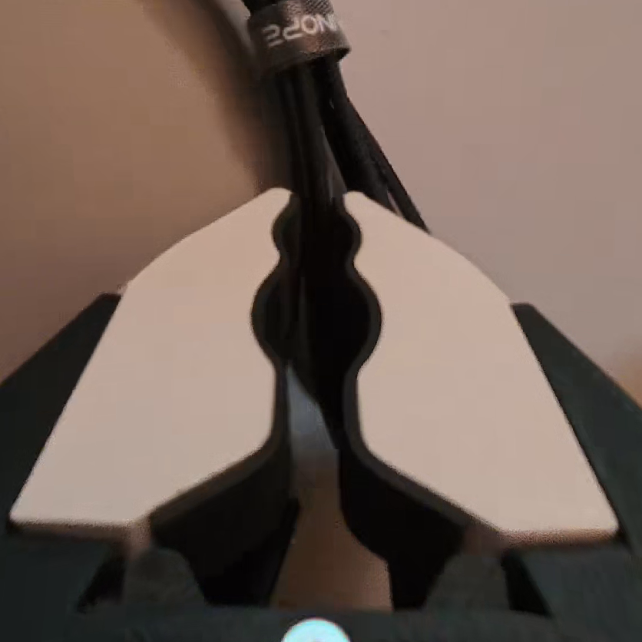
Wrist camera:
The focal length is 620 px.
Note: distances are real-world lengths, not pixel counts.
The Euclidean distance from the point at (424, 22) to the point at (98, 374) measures 14 cm.
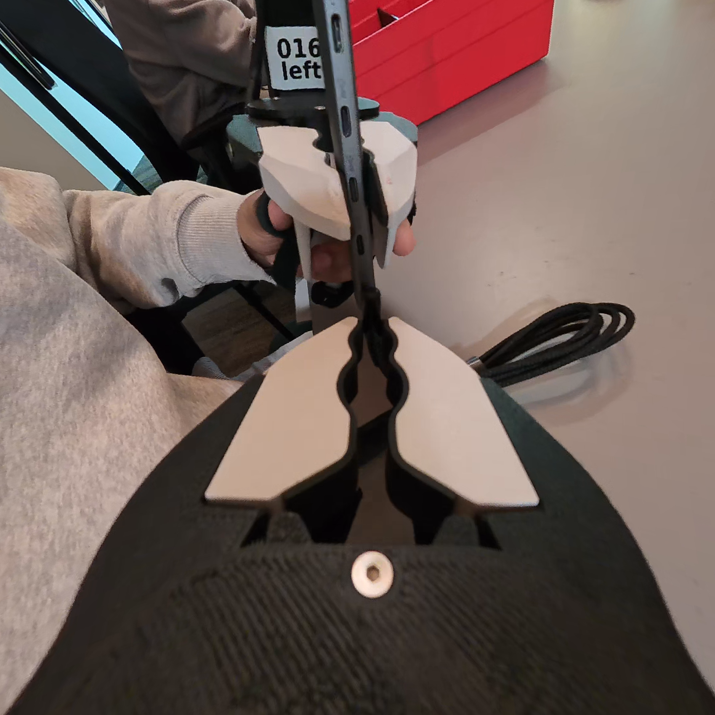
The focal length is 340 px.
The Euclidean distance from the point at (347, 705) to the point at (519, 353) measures 18 cm.
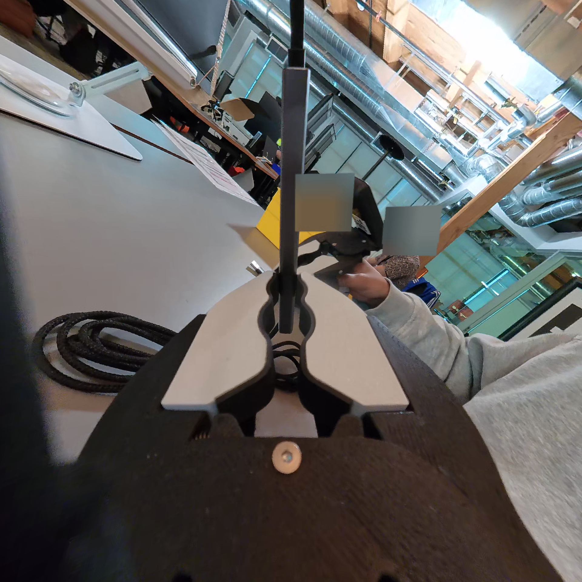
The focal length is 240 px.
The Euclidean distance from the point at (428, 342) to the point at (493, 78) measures 317 cm.
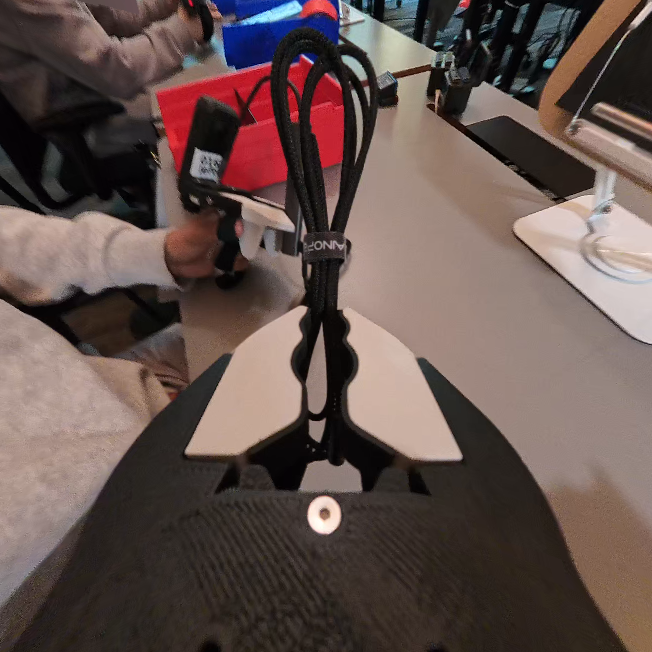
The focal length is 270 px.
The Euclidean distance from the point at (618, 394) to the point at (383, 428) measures 35 cm.
